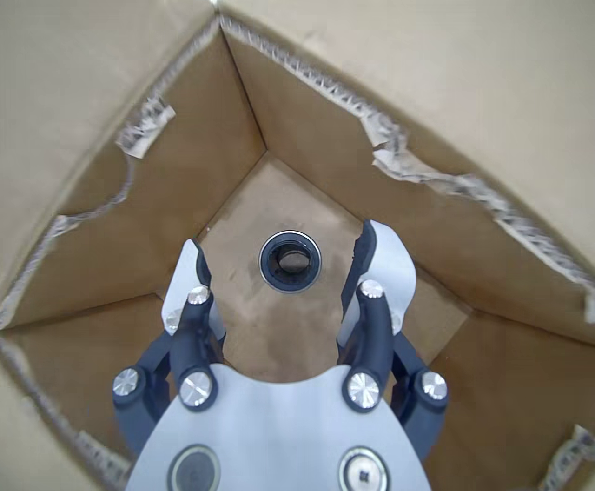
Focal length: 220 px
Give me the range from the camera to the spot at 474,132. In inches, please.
3.4 inches

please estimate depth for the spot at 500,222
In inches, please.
3.7 inches

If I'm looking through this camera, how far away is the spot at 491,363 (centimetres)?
16.8 centimetres

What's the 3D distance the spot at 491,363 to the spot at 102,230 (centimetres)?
31.1 centimetres

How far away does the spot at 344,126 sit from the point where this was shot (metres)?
0.117 metres

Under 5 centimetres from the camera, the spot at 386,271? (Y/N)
N

